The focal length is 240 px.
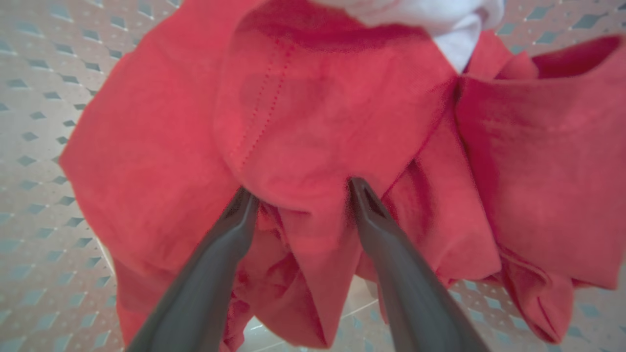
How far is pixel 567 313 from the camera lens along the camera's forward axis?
90mm

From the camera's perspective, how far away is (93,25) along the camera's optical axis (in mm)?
88

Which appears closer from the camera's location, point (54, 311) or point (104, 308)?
point (54, 311)

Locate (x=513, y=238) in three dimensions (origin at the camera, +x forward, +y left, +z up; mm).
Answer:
(92, -79, -27)

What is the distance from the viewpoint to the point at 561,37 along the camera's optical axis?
9.8 cm

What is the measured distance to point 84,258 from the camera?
12.7 cm

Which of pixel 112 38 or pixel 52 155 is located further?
pixel 52 155

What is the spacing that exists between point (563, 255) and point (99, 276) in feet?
0.719

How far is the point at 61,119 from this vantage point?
115 millimetres

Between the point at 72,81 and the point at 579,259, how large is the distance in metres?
0.217

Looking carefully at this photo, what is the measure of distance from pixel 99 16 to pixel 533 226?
181 mm

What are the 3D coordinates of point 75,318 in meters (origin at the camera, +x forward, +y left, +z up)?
(0.111, 0.119, -0.075)

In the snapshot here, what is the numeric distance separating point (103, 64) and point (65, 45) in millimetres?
19

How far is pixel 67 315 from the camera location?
4.27 inches

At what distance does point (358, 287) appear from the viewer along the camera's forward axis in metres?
0.162

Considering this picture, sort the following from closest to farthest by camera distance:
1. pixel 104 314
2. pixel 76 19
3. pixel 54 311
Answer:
pixel 76 19 → pixel 54 311 → pixel 104 314

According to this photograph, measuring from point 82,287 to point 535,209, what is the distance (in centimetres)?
21.3

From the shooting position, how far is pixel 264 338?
16.1 centimetres

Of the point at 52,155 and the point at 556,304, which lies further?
the point at 52,155

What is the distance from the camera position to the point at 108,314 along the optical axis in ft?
0.414

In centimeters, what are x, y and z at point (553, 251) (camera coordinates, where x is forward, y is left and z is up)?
(8.0, -8.5, -2.9)

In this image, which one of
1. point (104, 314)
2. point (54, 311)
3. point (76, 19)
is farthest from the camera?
point (104, 314)

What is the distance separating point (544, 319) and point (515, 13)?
0.451 feet
